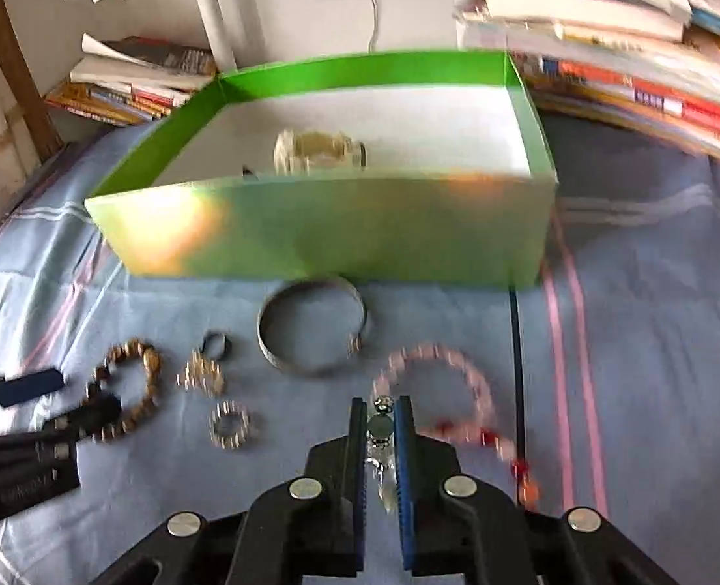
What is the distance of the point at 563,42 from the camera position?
255 millimetres

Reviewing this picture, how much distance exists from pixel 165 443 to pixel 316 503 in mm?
144

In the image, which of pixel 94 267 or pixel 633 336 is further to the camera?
pixel 94 267

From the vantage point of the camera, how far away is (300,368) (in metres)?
0.193

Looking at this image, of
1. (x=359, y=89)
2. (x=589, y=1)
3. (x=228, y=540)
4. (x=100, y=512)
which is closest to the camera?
(x=228, y=540)

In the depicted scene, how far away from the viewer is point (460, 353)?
18.6 cm

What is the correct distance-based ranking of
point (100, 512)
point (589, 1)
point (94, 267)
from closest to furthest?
point (100, 512) < point (589, 1) < point (94, 267)

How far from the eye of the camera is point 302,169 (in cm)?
26.6

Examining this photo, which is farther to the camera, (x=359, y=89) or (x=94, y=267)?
(x=359, y=89)

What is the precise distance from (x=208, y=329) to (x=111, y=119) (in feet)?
1.665

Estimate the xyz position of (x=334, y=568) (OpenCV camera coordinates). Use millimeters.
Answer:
(-5, 51, 62)

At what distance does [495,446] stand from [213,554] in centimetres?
12.6

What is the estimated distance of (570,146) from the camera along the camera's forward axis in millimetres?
278

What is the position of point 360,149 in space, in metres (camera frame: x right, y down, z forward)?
(0.000, -0.108, 0.290)

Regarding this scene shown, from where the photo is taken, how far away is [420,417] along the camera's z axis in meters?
0.169

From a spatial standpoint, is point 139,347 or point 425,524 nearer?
point 425,524

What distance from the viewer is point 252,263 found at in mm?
228

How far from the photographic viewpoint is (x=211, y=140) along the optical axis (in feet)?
1.117

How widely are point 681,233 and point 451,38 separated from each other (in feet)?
1.434

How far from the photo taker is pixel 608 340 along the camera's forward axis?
173 mm

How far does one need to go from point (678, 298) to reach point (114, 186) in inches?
14.57

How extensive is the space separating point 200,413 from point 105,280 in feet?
0.551

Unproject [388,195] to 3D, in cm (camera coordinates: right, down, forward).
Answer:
(1.2, -4.3, 17.3)
